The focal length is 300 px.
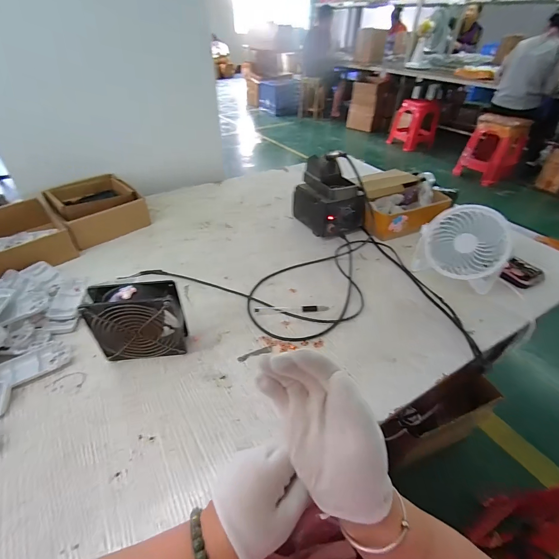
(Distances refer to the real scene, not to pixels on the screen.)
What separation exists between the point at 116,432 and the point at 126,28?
1.170m

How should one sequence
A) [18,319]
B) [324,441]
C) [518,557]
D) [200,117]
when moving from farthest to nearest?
[200,117]
[518,557]
[18,319]
[324,441]

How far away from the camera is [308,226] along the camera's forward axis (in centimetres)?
75.4

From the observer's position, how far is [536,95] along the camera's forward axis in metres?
1.920

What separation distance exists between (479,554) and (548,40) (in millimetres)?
2446

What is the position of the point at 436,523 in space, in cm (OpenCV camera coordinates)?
(15.2, 23.7, 30.1)

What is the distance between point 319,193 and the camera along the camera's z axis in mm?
675

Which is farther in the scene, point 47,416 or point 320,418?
point 47,416

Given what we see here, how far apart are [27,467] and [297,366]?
0.351m

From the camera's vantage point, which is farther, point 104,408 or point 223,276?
point 223,276

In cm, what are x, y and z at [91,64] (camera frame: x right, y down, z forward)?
(-58.4, -66.5, 92.5)

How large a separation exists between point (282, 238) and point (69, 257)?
1.514 feet

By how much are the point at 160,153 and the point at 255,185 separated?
508 millimetres

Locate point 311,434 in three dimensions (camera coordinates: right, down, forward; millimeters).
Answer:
(28, 138, 272)

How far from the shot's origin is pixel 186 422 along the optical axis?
1.277 feet

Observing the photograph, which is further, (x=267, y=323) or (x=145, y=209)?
(x=145, y=209)

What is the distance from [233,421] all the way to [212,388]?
5.7 cm

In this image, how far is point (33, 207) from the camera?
2.290 ft

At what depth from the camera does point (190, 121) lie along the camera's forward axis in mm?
1176

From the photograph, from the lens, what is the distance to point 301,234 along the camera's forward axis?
2.383ft

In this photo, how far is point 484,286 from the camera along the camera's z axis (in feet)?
1.881

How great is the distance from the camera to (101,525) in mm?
306

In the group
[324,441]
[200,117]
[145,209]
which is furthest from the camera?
[200,117]
